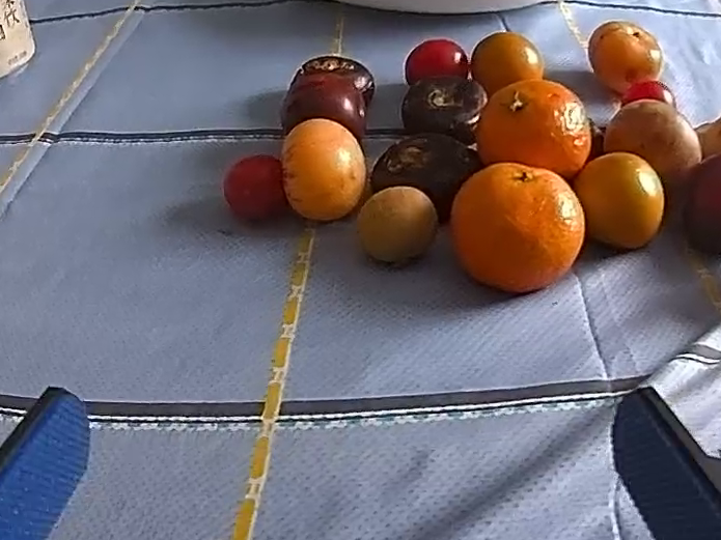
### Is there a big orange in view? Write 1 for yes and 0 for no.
1

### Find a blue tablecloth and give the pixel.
(150, 261)

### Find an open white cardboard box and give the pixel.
I can't spot any open white cardboard box.

